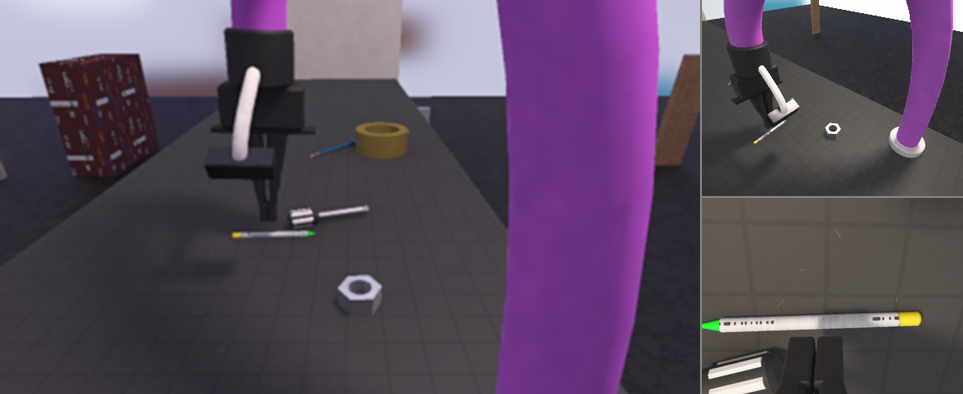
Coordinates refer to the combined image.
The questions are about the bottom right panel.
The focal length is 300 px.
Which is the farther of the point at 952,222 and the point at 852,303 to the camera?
the point at 852,303

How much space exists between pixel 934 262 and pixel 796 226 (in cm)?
6.5

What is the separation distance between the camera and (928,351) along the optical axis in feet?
0.56

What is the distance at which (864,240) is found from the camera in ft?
0.44

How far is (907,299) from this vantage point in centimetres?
15.2

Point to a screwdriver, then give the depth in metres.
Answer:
(734, 382), 0.150 metres

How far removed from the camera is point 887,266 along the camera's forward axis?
142 millimetres

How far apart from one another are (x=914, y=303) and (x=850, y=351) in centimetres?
4.4

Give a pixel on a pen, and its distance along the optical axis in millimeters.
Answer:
(814, 322), 149 millimeters

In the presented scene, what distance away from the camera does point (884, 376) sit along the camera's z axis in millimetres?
179

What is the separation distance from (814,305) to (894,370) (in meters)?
0.07

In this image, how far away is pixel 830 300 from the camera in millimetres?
151

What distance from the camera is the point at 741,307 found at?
15.2cm

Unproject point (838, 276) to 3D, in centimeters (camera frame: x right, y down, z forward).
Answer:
(0.3, -0.9, 14.4)

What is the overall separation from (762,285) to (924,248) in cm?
7.7

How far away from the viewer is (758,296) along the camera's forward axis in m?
0.15

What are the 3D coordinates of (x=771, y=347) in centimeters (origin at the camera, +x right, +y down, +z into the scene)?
(-3.3, 2.7, 16.5)
